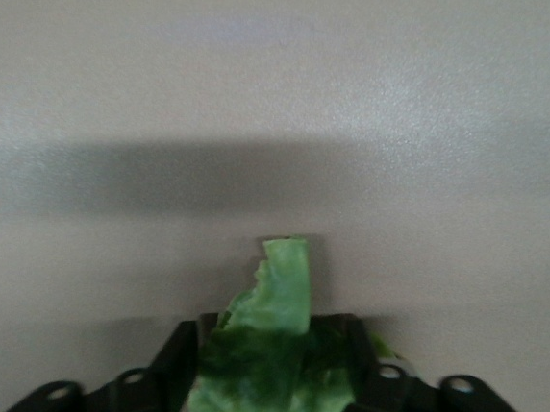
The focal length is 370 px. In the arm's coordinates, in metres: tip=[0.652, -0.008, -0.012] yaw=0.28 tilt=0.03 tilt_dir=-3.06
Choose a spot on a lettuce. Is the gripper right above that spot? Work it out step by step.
Lettuce: pixel (265, 362)
Going straight down, the gripper lands at: (272, 334)
Gap right in the picture ~ 0.001 m
Gap up in the picture ~ 0.006 m, ignoring height (the point only appears below the landing spot because of the viewpoint)
Picture right, in the arm's axes = (cos(yaw), sin(yaw)) = (cos(0.28), sin(0.28)) = (0.961, 0.276)
Picture up, in the arm's axes = (-sin(yaw), cos(yaw)) = (-0.276, 0.961)
Move = gap right * picture right + gap up * picture up = 0.001 * (0.961, 0.276) + 0.006 * (-0.276, 0.961) = (-0.001, 0.006) m
Goal = tip + move = (0.652, -0.008) + (-0.001, 0.006) = (0.651, -0.002) m
Length of the move = sqrt((-0.001)**2 + 0.006**2) = 0.006 m
Lined up (within 0.02 m)? 0.006 < 0.02, so yes
